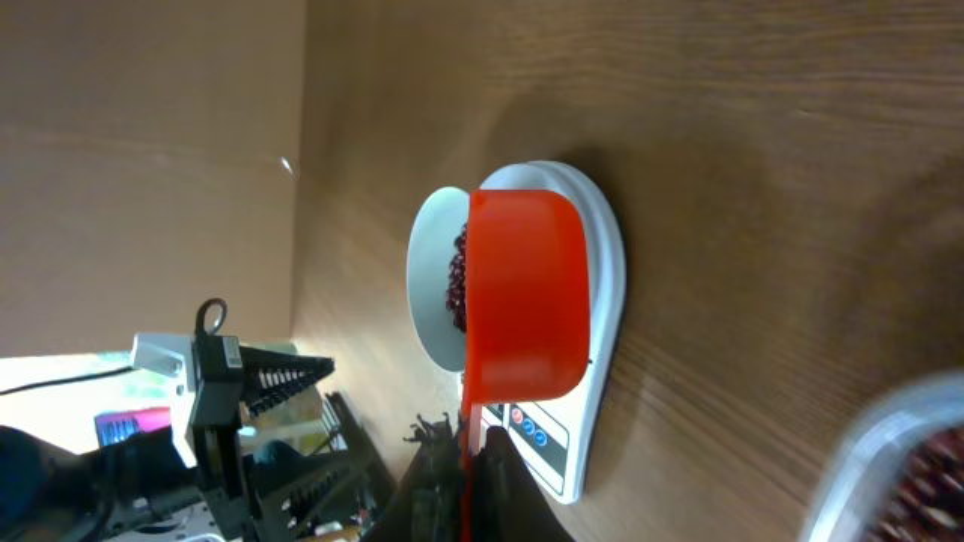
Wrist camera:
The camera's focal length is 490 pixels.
Question: Align with the white scale seen at [550, 426]: left or right?
Answer: right

